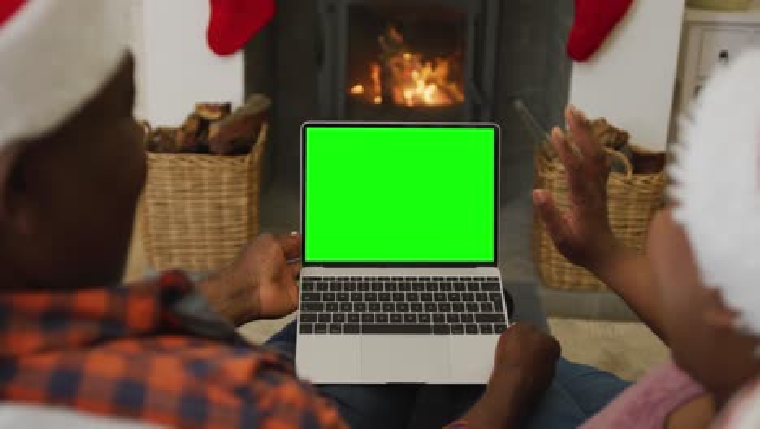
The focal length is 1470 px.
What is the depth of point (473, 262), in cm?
204.6
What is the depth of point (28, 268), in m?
1.32
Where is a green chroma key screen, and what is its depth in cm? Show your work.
Pixel: (400, 194)
Opposite edges: (304, 194), (496, 195)
Apparent size = sqrt((496 - 304)^2 + (195 - 194)^2) = 192 px
True size ≈ 26.6 cm
Depth = focal length * true size / apparent size = 1470 * 26.6 / 192 = 203.7 cm
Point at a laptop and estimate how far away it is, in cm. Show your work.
Pixel: (400, 252)
Opposite edges: (397, 382), (400, 122)
Apparent size = sqrt((400 - 397)^2 + (382 - 122)^2) = 260 px
True size ≈ 36.0 cm
Depth = focal length * true size / apparent size = 1470 * 36.0 / 260 = 203.5 cm
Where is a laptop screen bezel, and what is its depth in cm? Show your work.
Pixel: (401, 125)
Opposite edges: (301, 181), (499, 190)
Apparent size = sqrt((499 - 301)^2 + (190 - 181)^2) = 198 px
True size ≈ 27.4 cm
Depth = focal length * true size / apparent size = 1470 * 27.4 / 198 = 203.4 cm
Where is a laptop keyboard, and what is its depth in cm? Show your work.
Pixel: (401, 306)
Opposite edges: (301, 306), (502, 306)
Apparent size = 502 - 301 = 201 px
True size ≈ 27.0 cm
Depth = focal length * true size / apparent size = 1470 * 27.0 / 201 = 197.5 cm
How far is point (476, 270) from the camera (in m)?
2.04
